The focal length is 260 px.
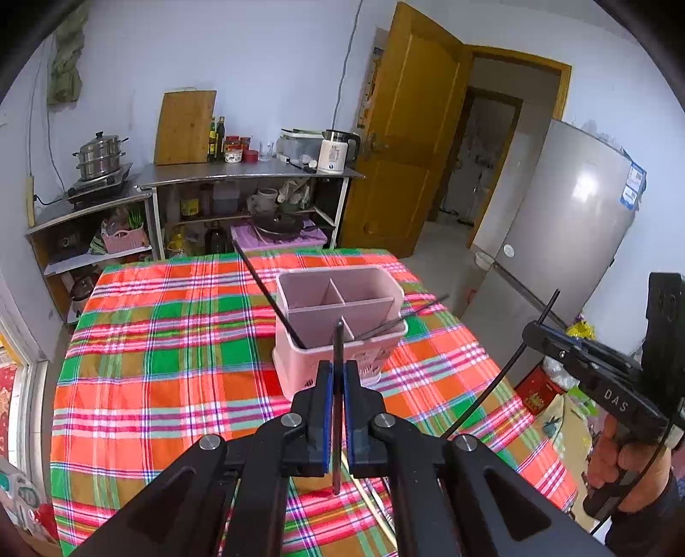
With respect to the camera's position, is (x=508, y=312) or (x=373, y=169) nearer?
(x=508, y=312)

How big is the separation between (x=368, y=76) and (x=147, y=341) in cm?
198.3

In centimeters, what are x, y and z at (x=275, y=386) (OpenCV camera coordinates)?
(-8.8, 11.8, 33.8)

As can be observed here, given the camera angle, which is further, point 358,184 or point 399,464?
point 358,184

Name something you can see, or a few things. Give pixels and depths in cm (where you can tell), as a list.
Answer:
- table stand steel shelves [248, 176]: 108.0 cm
- grey fridge [570, 223]
- upright black chopstick [338, 343]: 13.2 cm
- yellow door [411, 142]: 150.4 cm
- pink divided utensil holder [300, 364]: 27.7 cm
- plaid tablecloth [171, 386]: 28.9 cm

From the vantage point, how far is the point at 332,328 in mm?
322

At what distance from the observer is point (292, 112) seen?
1339mm

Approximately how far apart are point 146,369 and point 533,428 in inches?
24.97

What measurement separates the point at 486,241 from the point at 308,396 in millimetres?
3247

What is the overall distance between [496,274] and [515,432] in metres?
0.936

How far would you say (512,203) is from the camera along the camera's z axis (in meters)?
2.288

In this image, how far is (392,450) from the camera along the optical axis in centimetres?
6.8

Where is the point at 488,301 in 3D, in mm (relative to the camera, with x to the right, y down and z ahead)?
(725, 11, 1142)

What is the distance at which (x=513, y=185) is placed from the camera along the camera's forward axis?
2.212 meters

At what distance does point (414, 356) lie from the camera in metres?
0.430

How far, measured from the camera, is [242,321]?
1.308 feet

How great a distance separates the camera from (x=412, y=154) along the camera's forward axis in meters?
1.576

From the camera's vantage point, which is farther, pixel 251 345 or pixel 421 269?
pixel 421 269
